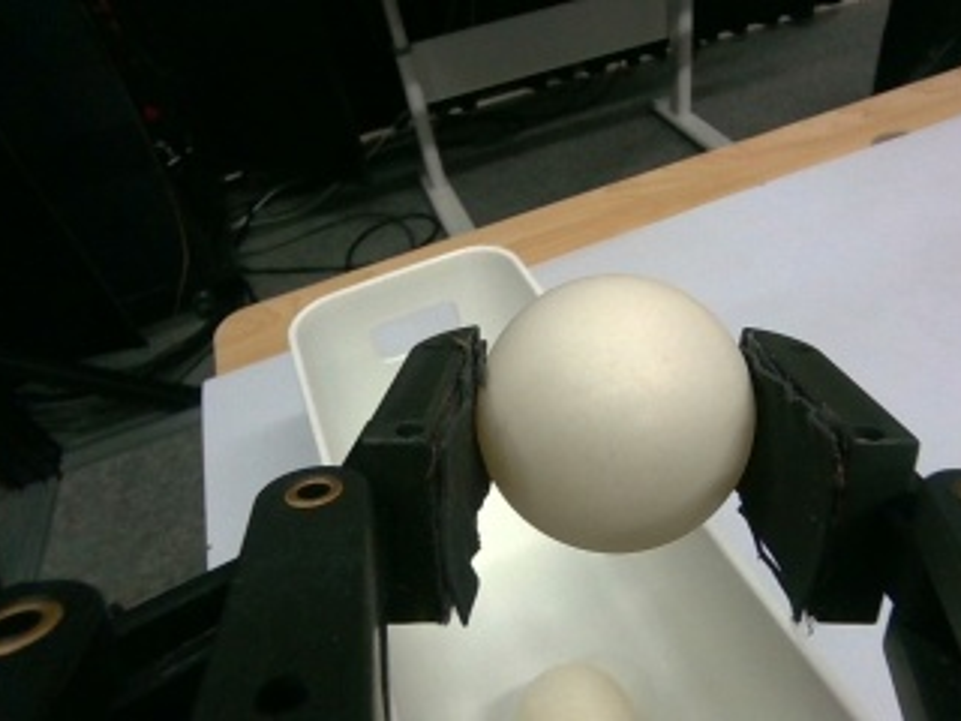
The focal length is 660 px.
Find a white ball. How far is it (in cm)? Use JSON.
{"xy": [575, 692], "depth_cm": 22.3}
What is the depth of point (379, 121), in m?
1.994
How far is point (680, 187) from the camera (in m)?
0.524
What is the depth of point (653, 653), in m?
0.242
